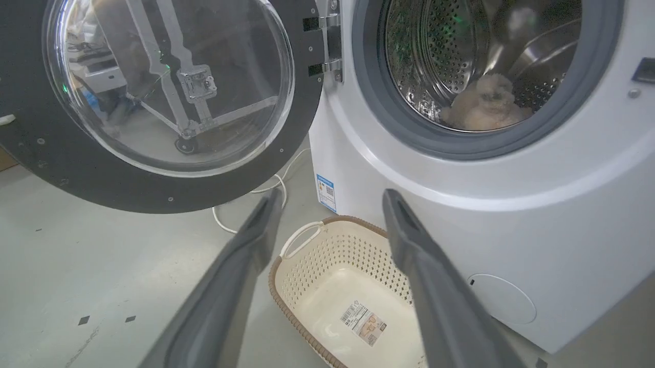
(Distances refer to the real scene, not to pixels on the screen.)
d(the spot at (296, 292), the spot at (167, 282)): 36 centimeters
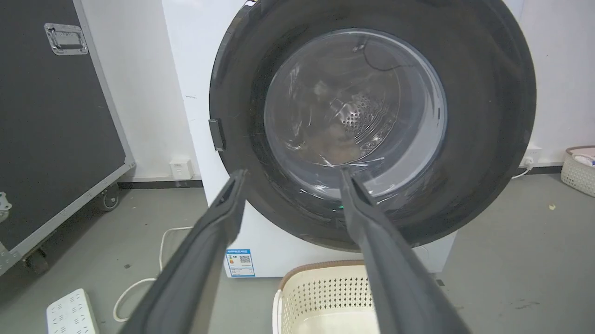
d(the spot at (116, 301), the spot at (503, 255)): 117 centimeters
